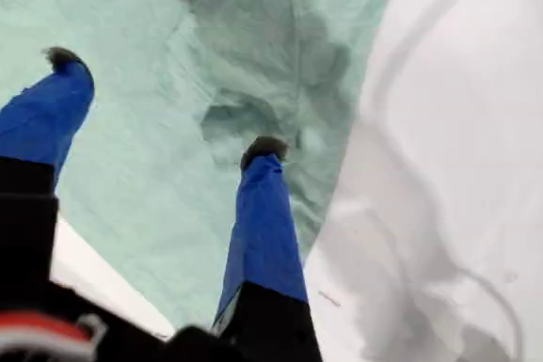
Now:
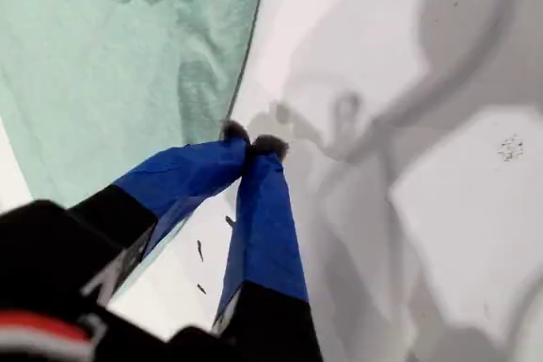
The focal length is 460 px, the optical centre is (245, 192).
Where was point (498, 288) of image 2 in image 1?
[527, 285]
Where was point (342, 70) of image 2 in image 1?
[423, 173]
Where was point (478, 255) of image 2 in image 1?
[515, 270]
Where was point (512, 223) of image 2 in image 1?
[535, 254]
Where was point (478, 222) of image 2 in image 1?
[515, 254]
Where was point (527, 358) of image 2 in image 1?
out of view
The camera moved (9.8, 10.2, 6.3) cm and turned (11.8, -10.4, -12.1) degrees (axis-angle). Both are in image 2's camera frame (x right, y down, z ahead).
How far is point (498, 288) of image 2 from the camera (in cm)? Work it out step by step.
Match in image 1: (527, 285)
Lens distortion: small
Without the rotation = (527, 285) rotated by (-11.8, 10.4, 12.1) degrees = (646, 495)
Parallax in y = 495 - 288 = 207 px
Pixels from centre = 495 - 192 = 303 px
Depth = (focal length * move down - pixels from centre * move ahead) / parallax = (460 * 10.2 - 303 * 6.3) / 207 = (4692 - 1908.9) / 207 = 2783.1 / 207 = 13.4 cm
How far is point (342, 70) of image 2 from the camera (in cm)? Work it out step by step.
Match in image 1: (423, 173)
Lens distortion: small
Without the rotation = (423, 173) rotated by (-11.8, 10.4, 12.1) degrees = (522, 323)
Parallax in y = 323 - 70 = 253 px
Pixels from centre = 323 - 192 = 131 px
Depth = (focal length * move down - pixels from centre * move ahead) / parallax = (460 * 10.2 - 131 * 6.3) / 253 = (4692 - 825.3) / 253 = 3866.7 / 253 = 15.3 cm
